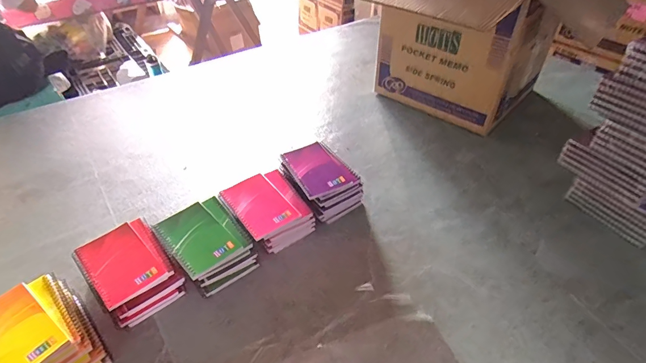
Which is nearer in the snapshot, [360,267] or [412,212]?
[360,267]

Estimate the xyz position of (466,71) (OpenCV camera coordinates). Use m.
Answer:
(0.301, -0.230, 0.803)

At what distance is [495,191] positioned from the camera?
0.712m

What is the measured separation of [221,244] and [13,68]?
4.903 ft

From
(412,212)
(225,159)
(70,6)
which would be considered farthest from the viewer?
(70,6)

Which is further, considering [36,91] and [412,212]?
[36,91]

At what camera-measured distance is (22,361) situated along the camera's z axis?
445 millimetres

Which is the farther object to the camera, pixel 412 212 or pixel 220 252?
pixel 412 212

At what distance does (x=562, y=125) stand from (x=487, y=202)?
0.384m

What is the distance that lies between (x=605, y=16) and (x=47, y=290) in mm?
1196

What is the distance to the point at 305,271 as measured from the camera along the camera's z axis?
57.3cm

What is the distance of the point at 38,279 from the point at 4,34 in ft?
4.644

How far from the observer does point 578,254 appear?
2.007 ft

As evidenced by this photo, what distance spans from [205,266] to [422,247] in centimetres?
33.8

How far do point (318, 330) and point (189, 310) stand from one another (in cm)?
18.3

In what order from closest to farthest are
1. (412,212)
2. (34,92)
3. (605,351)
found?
(605,351), (412,212), (34,92)

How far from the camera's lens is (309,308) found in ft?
1.742

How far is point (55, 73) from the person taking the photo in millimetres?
2330

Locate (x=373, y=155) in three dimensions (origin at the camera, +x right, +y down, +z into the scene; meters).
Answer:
(0.105, -0.055, 0.794)

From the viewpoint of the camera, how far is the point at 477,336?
0.506 metres

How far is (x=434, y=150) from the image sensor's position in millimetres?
815

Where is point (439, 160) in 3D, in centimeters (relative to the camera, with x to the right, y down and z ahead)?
(24.0, -4.3, 79.0)

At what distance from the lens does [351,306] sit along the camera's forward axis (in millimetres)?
528
